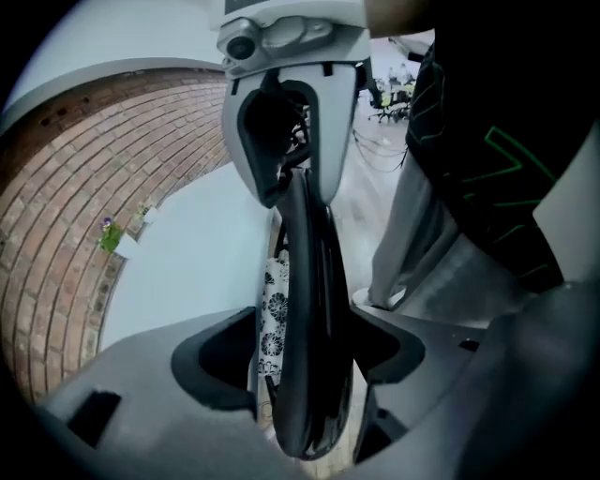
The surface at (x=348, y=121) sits 7 centimetres from the camera.
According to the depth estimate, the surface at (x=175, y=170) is 57 centimetres from the camera.
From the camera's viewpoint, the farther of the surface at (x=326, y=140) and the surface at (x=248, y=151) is the surface at (x=248, y=151).
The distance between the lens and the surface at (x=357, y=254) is 94 centimetres.
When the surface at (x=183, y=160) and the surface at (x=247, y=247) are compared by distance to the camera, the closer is the surface at (x=247, y=247).
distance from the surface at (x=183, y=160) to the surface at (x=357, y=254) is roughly 126 centimetres
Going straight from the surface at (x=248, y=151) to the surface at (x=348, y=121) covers 8 centimetres.
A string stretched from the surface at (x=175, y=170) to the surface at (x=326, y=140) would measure 90 centimetres.
